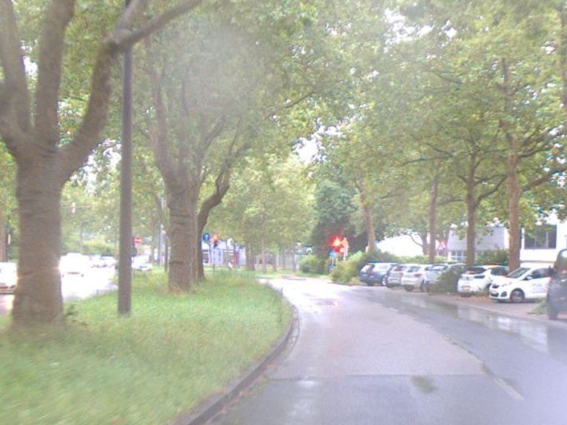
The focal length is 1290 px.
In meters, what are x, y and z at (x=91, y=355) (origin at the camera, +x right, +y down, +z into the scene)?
(-2.68, 1.93, 18.72)

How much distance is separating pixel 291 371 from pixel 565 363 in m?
4.59

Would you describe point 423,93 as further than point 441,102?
No

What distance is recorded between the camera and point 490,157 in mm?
61449

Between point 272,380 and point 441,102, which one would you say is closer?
point 272,380

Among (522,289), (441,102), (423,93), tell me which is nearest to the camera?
(522,289)

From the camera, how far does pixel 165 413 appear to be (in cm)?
1198

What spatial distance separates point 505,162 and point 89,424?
5280 centimetres

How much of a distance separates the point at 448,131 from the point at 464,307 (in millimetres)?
8599

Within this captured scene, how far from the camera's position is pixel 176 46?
111 feet

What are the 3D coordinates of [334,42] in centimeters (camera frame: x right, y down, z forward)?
(204, -641, 5171)

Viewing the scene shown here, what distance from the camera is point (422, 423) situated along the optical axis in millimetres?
12814

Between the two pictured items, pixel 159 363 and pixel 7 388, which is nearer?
pixel 7 388

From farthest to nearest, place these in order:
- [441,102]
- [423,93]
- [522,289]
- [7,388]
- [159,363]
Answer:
[441,102] → [423,93] → [522,289] → [159,363] → [7,388]

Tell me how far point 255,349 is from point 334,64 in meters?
33.9

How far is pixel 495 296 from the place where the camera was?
52.1 metres

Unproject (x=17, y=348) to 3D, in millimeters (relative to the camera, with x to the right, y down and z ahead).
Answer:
(-3745, 1857, 19021)

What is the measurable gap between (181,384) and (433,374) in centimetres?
540

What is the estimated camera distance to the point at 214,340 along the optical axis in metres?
21.8

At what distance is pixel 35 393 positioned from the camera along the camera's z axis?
44.8ft

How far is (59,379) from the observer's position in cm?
1453

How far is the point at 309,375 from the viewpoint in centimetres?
1931

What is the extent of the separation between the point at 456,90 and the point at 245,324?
3153 centimetres
